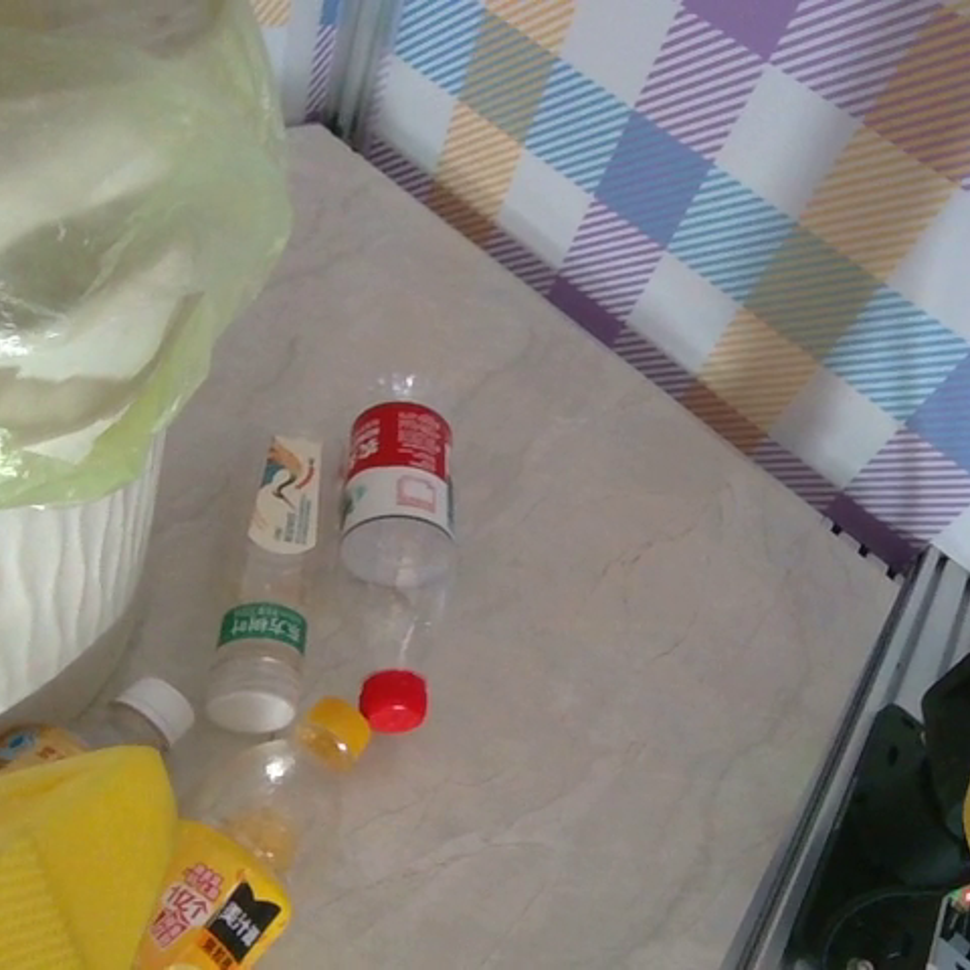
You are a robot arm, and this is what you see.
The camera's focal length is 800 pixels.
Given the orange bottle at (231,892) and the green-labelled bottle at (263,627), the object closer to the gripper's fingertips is the orange bottle.
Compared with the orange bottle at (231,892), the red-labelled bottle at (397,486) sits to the right in the photo.
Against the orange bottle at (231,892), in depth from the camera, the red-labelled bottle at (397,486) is farther.
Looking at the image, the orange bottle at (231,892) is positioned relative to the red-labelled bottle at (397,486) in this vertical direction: down.
